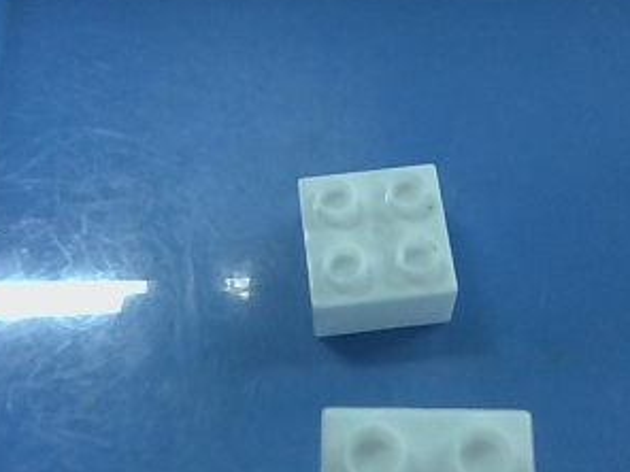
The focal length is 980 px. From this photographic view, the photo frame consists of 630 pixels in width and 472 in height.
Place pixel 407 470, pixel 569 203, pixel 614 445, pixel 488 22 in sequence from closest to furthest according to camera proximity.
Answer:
pixel 407 470 < pixel 614 445 < pixel 569 203 < pixel 488 22

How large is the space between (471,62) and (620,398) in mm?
96

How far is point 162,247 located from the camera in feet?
0.79

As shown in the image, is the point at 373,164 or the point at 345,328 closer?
the point at 345,328

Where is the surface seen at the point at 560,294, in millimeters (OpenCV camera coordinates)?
(58, 14, 232)

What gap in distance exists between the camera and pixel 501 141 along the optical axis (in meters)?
0.25

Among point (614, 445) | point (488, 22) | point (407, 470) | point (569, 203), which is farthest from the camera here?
point (488, 22)

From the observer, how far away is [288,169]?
24.9cm

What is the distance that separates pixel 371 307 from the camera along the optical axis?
21.4 cm

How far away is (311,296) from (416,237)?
0.03 meters

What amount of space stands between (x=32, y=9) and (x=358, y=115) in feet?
0.31

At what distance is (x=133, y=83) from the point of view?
262 mm

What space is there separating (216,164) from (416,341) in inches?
2.69

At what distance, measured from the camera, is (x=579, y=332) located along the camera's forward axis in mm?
228

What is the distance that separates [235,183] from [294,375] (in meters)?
0.05

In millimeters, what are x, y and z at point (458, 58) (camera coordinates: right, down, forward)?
(38, -48, 261)

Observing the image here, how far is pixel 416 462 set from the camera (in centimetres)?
14.7

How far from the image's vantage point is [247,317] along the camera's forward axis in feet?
0.76

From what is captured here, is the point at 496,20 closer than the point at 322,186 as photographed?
No

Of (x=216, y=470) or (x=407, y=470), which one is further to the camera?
(x=216, y=470)

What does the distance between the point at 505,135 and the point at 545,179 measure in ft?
0.05

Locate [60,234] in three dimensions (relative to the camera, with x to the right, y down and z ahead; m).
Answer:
(-0.062, 0.000, 0.244)

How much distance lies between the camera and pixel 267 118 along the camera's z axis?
0.840 feet
